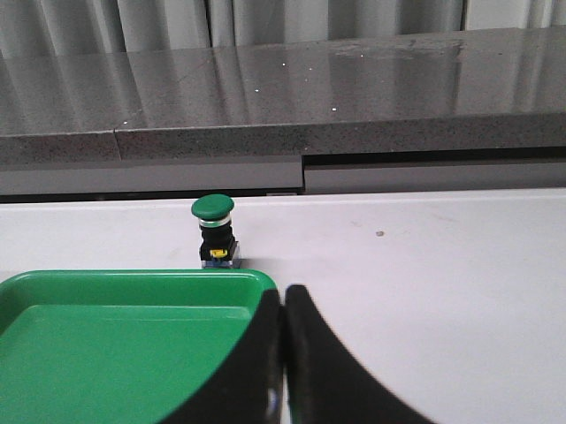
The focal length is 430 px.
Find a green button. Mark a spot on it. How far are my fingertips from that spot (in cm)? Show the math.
Where the fingertips would meet: pixel (291, 321), depth: about 11.7 cm
Green button: pixel (213, 207), depth: about 38.3 cm
Ahead = object depth - fingertip depth = 38.3 - 11.7 = 26.6 cm
Right of the fingertips: about -6.2 cm
Down from the fingertips: about -2.7 cm
Straight-line distance = sqrt(ahead^2 + right^2 + down^2) = sqrt(26.6^2 + (-6.2)^2 + (-2.7)^2) = 27.4 cm
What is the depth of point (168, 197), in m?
0.584
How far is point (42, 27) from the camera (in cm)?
109.9
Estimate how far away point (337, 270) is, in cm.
41.5
